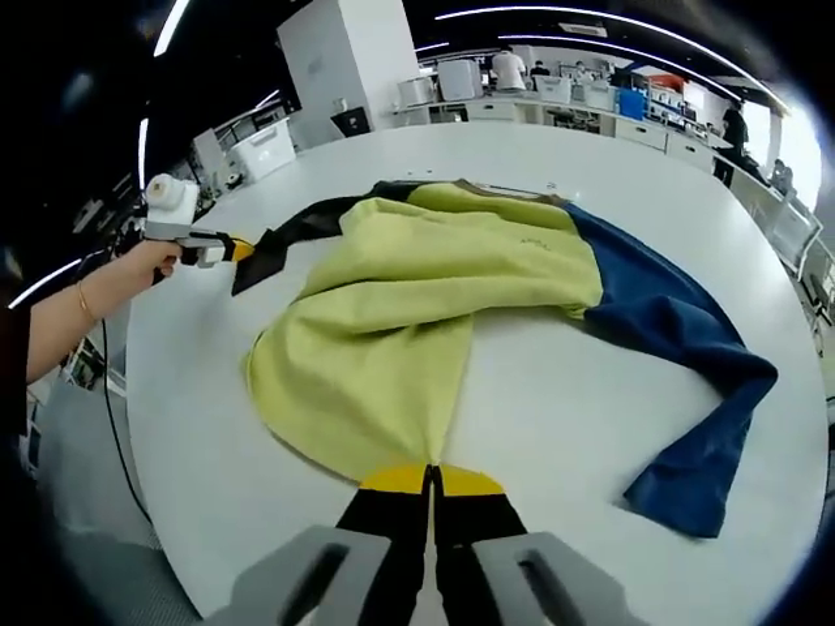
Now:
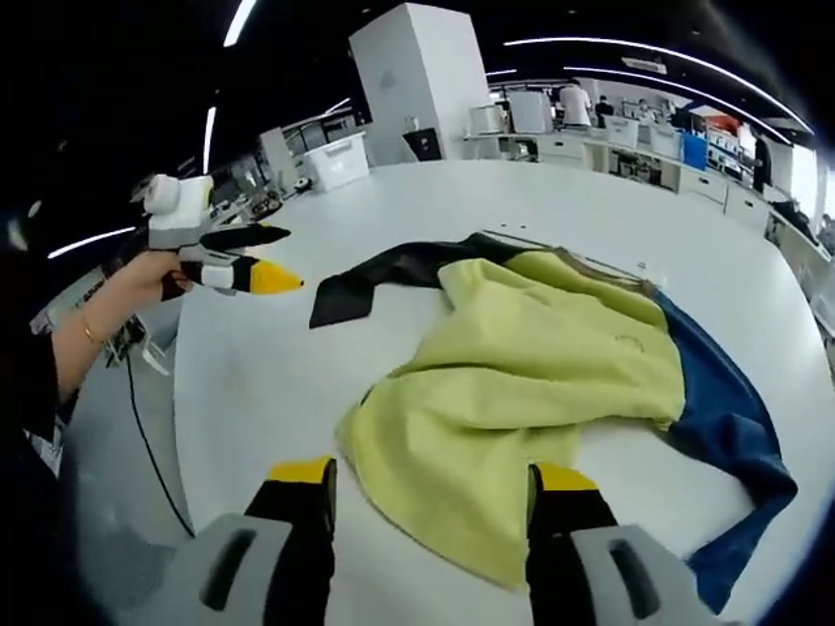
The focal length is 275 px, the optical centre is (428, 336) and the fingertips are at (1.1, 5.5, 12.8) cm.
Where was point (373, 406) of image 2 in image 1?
[271, 338]
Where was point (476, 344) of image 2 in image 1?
[357, 262]
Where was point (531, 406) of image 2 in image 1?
[412, 304]
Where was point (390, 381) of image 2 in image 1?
[283, 312]
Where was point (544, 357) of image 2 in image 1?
[426, 261]
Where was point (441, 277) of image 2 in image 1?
[341, 222]
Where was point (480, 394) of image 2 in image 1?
[359, 302]
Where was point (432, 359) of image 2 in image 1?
[318, 284]
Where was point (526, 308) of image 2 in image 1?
[415, 227]
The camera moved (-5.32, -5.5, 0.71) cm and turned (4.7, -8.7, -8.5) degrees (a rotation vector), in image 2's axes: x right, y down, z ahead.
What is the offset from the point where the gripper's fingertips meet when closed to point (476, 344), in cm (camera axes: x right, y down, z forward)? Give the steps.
Same point in image 1: (357, 262)
Lens distortion: small
Without the rotation = (357, 262) rotated by (-4.7, 8.7, 8.5) degrees = (410, 281)
Disparity in x = 410 - 476 = -66 px
Pixels from centre = 410 - 428 = -18 px
Depth = (focal length × move right - pixels from centre × move ahead) / disparity = (275 × (-5.32) - (-18) × 0.71) / (-66) = (-1463 - (-12.78)) / (-66) = -1450.22 / (-66) = 22.0 cm
Right of the camera = (x - centre x) × depth / focal length = (476 - 428) × 22.0 / 275 = 3.8 cm
Down from the camera = (y - centre y) × depth / focal length = (344 - 336) × 22.0 / 275 = 0.6 cm
From the fingertips = (right, down, depth) - fingertips = (3.8, 0.6, 22.0) - (1.1, 5.5, 12.8) = (2.7, -4.9, 9.2) cm
Between the fingers? no
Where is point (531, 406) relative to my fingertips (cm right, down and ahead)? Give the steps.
Same point in image 1: (412, 304)
Lens distortion: small
Without the rotation = (412, 304) rotated by (-4.7, 8.7, 8.5) degrees = (457, 328)
Disparity in y = 328 - 406 = -78 px
Pixels from centre = 328 - 336 = -8 px
Depth = (focal length × move down - pixels from centre × move ahead) / disparity = (275 × (-5.5) - (-8) × 0.71) / (-78) = (-1512.5 - (-5.68)) / (-78) = -1506.82 / (-78) = 19.3 cm
Right of the camera ≈ 7.7 cm
Down from the camera ≈ 5.2 cm
From the fingertips = (right, down, depth) - fingertips = (7.7, 5.2, 19.3) - (1.1, 5.5, 12.8) = (6.6, -0.3, 6.5) cm
Between the fingers? no
